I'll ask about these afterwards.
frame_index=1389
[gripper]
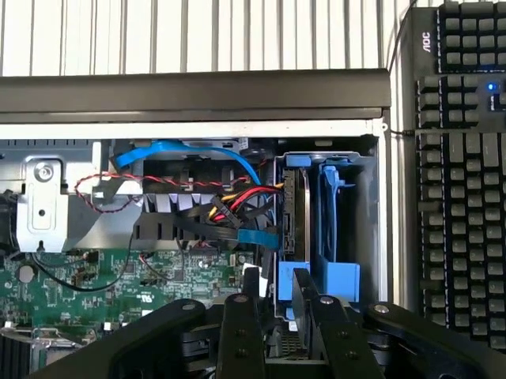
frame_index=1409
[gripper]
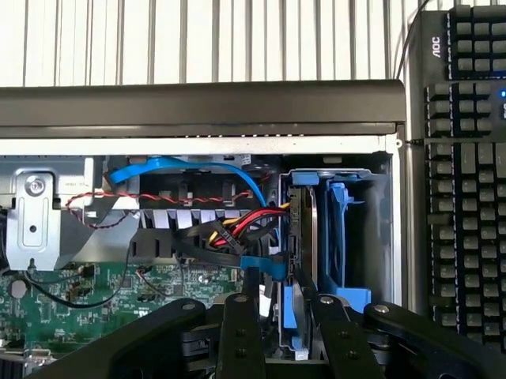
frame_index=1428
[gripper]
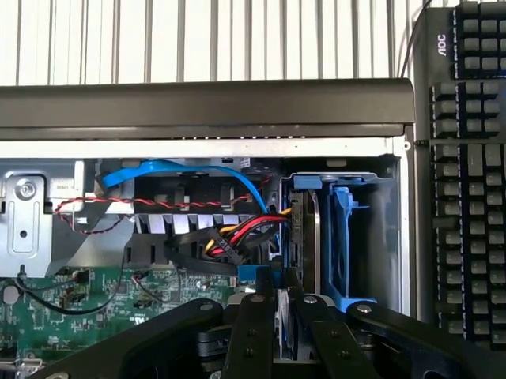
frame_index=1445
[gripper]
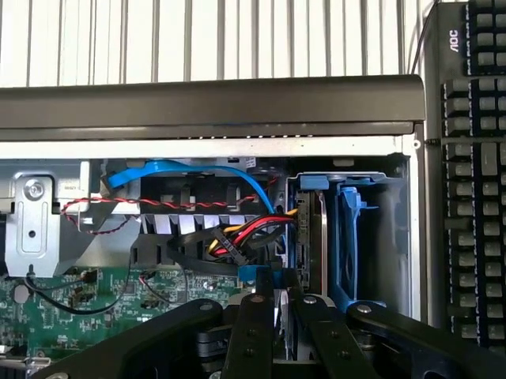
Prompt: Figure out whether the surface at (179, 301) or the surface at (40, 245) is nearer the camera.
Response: The surface at (40, 245).

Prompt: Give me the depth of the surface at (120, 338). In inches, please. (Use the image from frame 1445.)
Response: 3.3 in.

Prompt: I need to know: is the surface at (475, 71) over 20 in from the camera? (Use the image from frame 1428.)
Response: No.

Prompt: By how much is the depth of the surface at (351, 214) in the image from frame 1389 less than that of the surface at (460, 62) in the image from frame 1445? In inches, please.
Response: 2.3 in.

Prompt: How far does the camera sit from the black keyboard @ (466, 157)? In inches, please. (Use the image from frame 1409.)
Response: 12.4 in.

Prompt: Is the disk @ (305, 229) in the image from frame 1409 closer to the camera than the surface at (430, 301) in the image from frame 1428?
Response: Yes.

